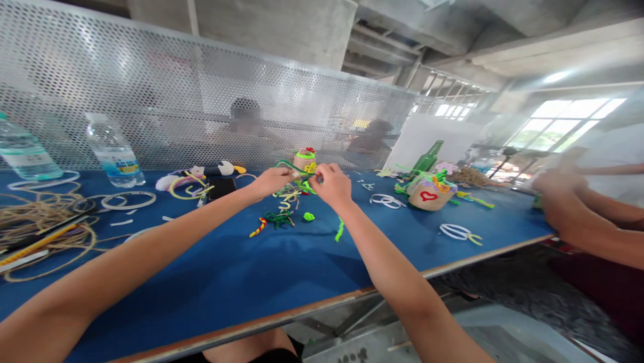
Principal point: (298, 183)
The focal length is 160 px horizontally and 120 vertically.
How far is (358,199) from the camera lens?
538 millimetres

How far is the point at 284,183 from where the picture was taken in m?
0.294

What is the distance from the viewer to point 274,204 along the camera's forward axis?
0.446 meters

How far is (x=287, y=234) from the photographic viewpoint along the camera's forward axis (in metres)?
0.336

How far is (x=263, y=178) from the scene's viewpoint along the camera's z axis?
0.274 m

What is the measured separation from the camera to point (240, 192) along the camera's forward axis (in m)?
0.248

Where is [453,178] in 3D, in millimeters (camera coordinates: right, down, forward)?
(939, -42, 966)

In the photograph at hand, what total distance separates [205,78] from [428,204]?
186.22 inches

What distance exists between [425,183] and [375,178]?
32.3cm

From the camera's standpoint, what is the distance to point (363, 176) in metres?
0.825

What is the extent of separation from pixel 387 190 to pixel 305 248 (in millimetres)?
515

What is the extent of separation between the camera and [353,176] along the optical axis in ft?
2.621

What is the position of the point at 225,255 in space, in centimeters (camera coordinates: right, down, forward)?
(-12.3, 15.9, 26.9)

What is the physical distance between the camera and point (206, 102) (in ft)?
12.643

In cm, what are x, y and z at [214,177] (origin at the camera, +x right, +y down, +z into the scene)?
(-32.2, -3.6, 61.0)
